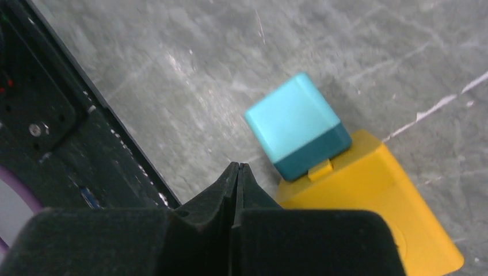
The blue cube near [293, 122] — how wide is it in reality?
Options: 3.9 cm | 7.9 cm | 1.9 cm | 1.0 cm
3.9 cm
